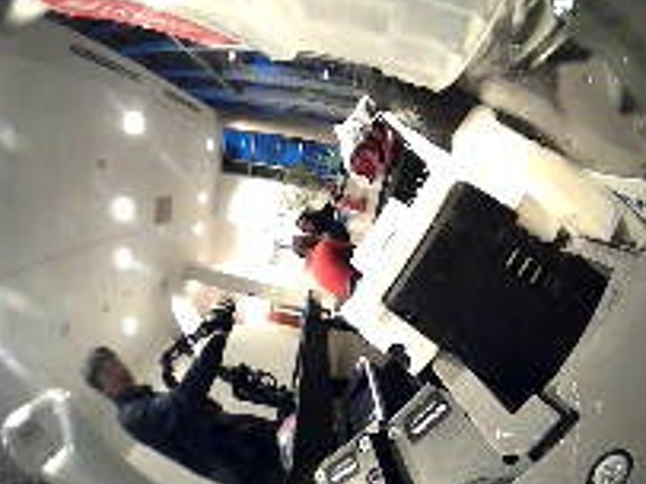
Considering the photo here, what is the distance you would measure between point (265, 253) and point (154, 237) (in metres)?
2.866

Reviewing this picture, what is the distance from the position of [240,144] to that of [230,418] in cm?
679.2

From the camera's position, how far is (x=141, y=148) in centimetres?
346.2

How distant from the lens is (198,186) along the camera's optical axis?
5635 millimetres

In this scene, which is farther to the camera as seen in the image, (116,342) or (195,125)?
(195,125)

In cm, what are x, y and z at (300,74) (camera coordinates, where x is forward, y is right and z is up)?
(387.5, -42.0, 309.8)

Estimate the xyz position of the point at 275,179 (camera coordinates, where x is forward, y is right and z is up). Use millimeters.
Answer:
(6458, -1321, 1709)

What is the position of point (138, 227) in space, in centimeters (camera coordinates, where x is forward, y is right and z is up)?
(378.6, -341.8, 23.1)

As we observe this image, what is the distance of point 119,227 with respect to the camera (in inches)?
130.13

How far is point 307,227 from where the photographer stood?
263.5cm

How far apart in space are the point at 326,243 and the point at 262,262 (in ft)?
15.688

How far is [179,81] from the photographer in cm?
407.2

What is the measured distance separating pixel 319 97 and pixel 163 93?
10.396 feet

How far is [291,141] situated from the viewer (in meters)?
6.239

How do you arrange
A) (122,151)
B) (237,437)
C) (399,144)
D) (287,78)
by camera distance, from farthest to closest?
(287,78) > (122,151) > (399,144) > (237,437)

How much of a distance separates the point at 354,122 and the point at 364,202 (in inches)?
19.37

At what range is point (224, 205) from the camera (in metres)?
6.441

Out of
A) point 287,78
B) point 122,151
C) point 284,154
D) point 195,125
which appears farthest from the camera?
point 284,154

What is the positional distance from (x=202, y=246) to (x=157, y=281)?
1875 mm

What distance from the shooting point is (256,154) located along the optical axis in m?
6.351

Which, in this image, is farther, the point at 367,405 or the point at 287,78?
the point at 287,78

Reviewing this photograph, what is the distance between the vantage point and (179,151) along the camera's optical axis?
4.552 metres

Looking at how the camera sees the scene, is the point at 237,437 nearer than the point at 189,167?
Yes
